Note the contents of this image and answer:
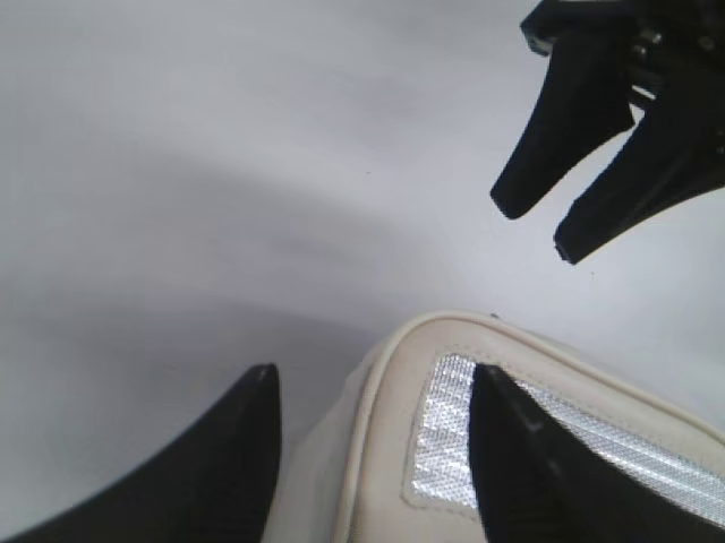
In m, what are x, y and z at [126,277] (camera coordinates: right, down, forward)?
(-0.131, 0.014, 0.310)

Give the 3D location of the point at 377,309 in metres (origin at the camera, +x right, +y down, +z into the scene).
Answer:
(0.009, 0.034, 0.331)

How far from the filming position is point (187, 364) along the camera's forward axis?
11.61 inches

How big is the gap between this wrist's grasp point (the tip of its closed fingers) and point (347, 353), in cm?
19.7

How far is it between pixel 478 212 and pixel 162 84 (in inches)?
9.04

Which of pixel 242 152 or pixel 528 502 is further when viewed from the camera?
pixel 242 152

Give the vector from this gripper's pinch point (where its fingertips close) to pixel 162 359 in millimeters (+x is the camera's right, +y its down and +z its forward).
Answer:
(-108, 20, 174)

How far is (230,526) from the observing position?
0.082 meters

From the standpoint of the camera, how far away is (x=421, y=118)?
408 mm

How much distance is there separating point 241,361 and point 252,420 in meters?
0.216

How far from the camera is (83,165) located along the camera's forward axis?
33.7 cm

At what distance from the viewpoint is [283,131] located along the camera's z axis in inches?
14.86

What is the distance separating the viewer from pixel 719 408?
0.348 meters

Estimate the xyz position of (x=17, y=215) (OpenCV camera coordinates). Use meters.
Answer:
(-0.193, -0.021, 0.315)

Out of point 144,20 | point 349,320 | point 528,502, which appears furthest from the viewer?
point 144,20

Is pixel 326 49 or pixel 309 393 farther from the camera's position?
pixel 326 49

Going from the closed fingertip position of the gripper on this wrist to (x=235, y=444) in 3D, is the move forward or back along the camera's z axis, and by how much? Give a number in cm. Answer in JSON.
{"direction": "back", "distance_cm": 3.5}

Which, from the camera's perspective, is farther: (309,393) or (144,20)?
(144,20)

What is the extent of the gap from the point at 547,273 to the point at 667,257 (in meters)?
0.097

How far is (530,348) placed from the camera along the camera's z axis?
13.31 inches

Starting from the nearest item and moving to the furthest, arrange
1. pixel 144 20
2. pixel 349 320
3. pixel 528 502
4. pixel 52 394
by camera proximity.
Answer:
pixel 528 502, pixel 52 394, pixel 349 320, pixel 144 20

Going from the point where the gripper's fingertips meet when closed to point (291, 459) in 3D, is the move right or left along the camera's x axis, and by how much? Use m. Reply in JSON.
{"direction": "left", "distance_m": 0.039}

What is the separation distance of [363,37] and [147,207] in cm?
21.4

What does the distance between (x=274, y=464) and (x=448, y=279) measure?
250 mm

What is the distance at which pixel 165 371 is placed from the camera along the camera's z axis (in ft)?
0.956

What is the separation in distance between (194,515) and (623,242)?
386 millimetres

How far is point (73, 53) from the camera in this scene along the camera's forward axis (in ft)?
1.225
